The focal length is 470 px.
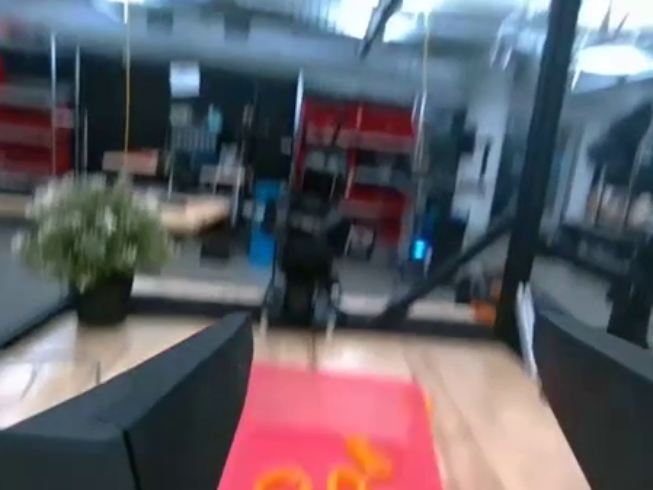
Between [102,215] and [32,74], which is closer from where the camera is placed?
[102,215]

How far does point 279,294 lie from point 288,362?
184mm

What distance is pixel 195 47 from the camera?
148.17 inches

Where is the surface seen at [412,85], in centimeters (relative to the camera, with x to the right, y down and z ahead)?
(72.3, -133.8, 392.7)

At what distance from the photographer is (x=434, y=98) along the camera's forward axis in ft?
12.85

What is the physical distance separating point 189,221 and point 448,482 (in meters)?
1.71

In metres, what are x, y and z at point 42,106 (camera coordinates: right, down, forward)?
(-2.143, -1.046, 3.693)

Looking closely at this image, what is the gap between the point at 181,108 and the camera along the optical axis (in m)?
3.81

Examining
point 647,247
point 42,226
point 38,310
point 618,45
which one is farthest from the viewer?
point 618,45

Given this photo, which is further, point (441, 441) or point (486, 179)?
point (486, 179)

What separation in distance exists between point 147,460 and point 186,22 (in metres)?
4.21

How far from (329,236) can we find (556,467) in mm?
367

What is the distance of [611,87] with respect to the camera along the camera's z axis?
245.7 cm

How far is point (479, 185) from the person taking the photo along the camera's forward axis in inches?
156.34

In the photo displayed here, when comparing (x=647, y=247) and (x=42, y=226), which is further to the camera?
(x=647, y=247)

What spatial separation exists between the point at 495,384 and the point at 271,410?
0.34m

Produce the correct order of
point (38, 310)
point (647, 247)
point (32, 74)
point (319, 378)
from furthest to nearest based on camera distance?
point (32, 74) → point (647, 247) → point (38, 310) → point (319, 378)

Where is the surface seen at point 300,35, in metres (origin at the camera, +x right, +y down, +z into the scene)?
(-0.206, -1.689, 3.842)

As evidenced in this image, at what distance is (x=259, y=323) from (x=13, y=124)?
380.8 centimetres

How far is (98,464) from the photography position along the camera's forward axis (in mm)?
53

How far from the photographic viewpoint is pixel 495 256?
79.6 centimetres

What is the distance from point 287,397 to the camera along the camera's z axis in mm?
510

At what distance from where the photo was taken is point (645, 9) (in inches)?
91.27
